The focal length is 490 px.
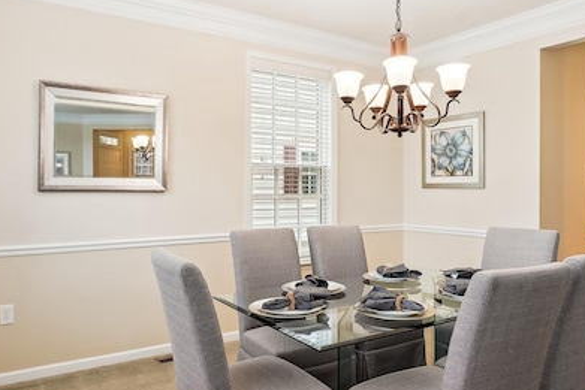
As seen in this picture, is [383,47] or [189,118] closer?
[189,118]

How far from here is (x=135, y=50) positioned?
3.40 m

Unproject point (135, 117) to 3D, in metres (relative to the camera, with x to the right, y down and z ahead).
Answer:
(-1.09, -0.54, 3.37)

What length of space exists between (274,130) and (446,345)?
2179 millimetres

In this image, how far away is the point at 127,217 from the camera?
3.35 m

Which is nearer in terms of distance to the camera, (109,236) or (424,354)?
(424,354)

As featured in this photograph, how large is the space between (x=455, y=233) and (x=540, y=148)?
1.01 metres

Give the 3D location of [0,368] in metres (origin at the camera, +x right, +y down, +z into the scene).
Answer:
(-1.80, 1.07, 2.88)

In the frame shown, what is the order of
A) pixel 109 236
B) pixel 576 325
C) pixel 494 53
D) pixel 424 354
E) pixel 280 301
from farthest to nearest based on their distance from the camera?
1. pixel 494 53
2. pixel 109 236
3. pixel 424 354
4. pixel 280 301
5. pixel 576 325

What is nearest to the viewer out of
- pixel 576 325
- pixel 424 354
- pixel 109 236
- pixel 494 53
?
pixel 576 325

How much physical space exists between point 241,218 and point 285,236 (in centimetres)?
103

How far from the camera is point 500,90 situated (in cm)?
412

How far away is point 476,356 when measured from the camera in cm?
136

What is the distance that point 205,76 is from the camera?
371cm

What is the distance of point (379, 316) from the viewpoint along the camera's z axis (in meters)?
1.92

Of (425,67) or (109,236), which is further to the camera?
(425,67)

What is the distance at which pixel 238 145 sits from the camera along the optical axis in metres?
3.86

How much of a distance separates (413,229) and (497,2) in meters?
2.10

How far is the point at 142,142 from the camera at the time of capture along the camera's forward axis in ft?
11.1

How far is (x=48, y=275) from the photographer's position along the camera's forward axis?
3.05 m

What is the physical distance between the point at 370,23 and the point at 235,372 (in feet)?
10.2

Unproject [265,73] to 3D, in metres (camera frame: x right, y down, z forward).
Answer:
(-0.23, -0.99, 4.06)

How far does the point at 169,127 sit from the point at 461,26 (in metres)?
2.52
